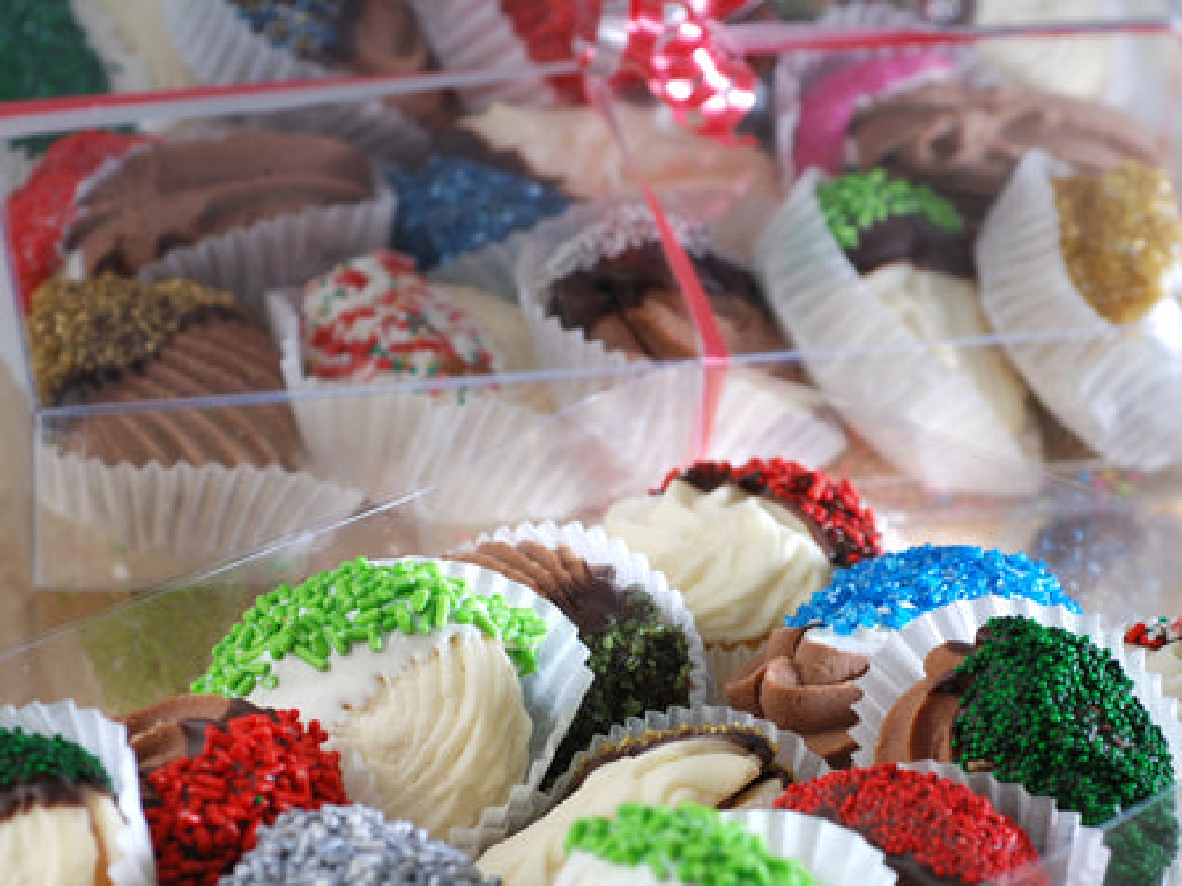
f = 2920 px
How long is the blue glitter sprinkle cookie @ column 871, row 620 at its longest point?
0.047 metres
Which sits in front relative to the camera, the swirl of chocolate frosting @ column 990, row 136 or the blue glitter sprinkle cookie @ column 871, row 620?
the blue glitter sprinkle cookie
How far are the blue glitter sprinkle cookie @ column 871, row 620 and the swirl of chocolate frosting @ column 990, row 136 from each other?
0.199 metres
I'd like the real length of the swirl of chocolate frosting @ column 990, row 136, please.
0.061 metres
